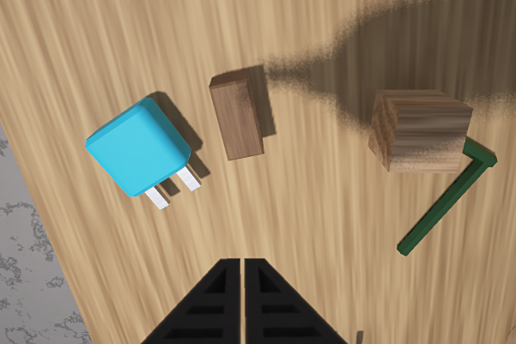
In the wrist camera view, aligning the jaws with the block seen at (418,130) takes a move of 8.2 centimetres right and 0.3 centimetres up.
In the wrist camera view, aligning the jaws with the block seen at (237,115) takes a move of 0.2 centimetres left and 0.7 centimetres up.
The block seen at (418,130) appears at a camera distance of 16.8 centimetres.
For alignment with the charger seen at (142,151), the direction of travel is left.
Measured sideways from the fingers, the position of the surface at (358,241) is 7.4 centimetres right.
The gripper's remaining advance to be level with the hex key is 11.4 centimetres.
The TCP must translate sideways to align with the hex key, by 12.1 centimetres right.
